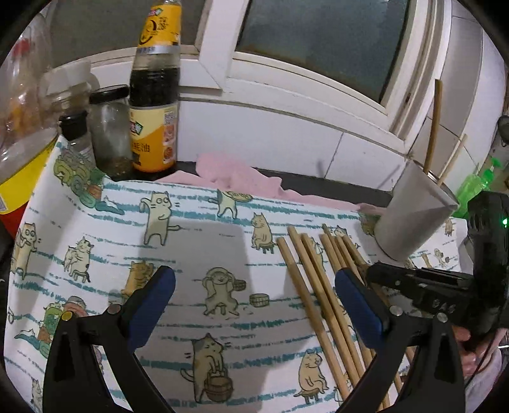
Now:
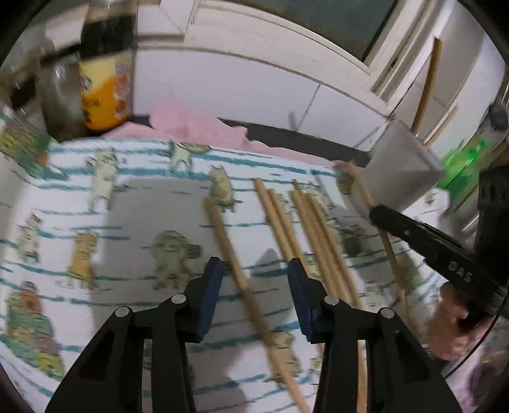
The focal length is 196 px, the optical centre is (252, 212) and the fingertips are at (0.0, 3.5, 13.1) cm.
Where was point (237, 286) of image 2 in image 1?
[275, 315]
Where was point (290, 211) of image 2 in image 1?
[321, 252]
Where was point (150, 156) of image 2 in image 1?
[200, 202]
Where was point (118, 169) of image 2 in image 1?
[172, 211]
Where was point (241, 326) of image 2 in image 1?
[277, 347]
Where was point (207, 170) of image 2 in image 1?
[250, 217]
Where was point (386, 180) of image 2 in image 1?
[405, 219]
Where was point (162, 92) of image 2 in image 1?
[203, 140]
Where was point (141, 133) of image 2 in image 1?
[190, 181]
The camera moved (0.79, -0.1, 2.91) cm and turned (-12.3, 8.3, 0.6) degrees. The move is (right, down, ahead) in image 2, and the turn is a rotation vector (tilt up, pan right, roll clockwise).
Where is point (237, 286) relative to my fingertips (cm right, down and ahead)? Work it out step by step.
In image 1: (275, 315)
Lens distortion: too large to triangulate
Depth by eye ≈ 12.9 cm
Right of the camera ≈ -1.1 cm
Down from the camera ≈ 5.2 cm
Offset = (right, down, depth) - fingertips = (-1.1, 5.2, 12.9) - (0.0, 3.5, 13.1) = (-1.1, 1.7, -0.2) cm
Between the fingers? maybe
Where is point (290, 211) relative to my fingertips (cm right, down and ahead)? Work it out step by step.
In image 1: (321, 252)
Lens distortion: small
Corrected for the turn = (321, 252) rotated by (12.3, -8.3, -0.6) degrees = (290, 208)
Disparity in y = 208 - 211 = -3 px, too small to triangulate
Depth by eye ≈ 18.5 cm
Right of the camera = (x - centre x) * depth / focal length = (290 - 252) * 18.5 / 196 = 3.6 cm
Down from the camera = (y - centre y) * depth / focal length = (211 - 212) * 18.5 / 196 = -0.1 cm
Offset = (right, down, depth) - fingertips = (3.6, -0.1, 18.5) - (0.0, 3.5, 13.1) = (3.6, -3.6, 5.4) cm
Between the fingers? no
